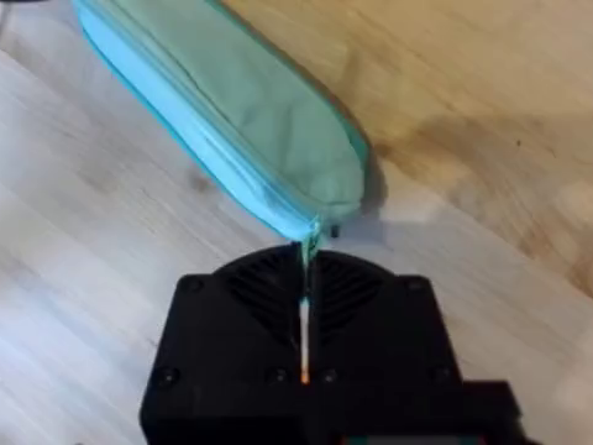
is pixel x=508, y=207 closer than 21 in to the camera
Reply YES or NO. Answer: YES
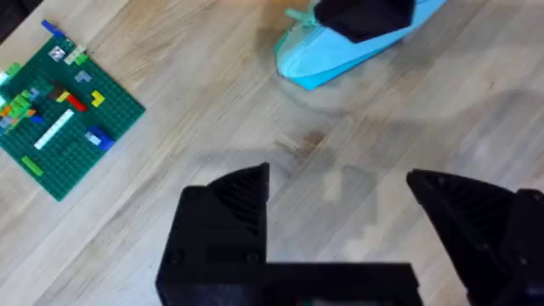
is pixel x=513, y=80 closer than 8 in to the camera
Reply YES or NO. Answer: NO
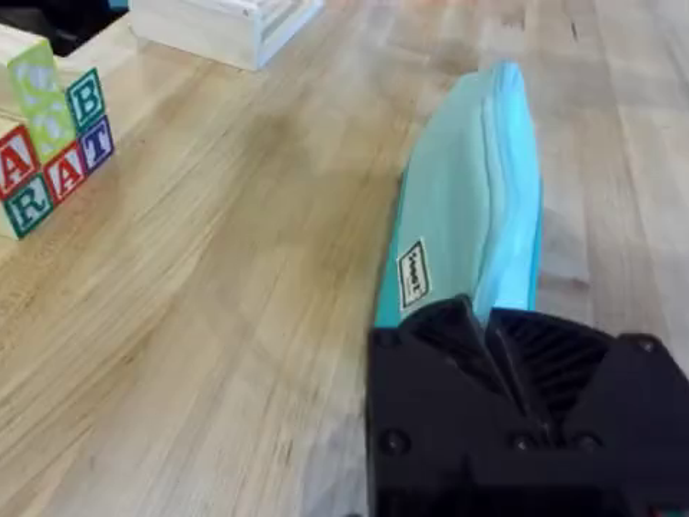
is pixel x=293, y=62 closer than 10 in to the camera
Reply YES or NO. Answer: NO
